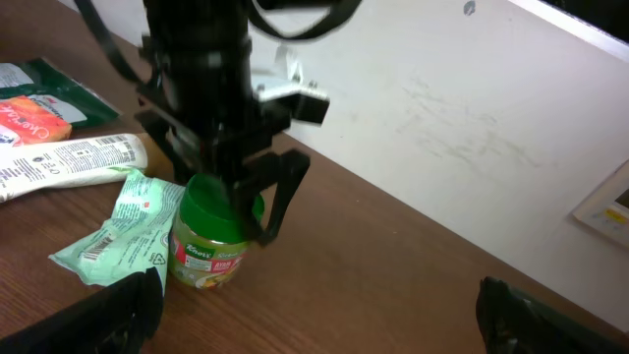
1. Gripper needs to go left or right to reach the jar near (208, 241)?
left
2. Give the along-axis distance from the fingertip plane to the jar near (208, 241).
0.127 m
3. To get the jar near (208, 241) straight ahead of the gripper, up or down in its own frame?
down
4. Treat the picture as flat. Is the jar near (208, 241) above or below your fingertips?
above
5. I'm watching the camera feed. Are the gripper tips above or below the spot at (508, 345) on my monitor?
above
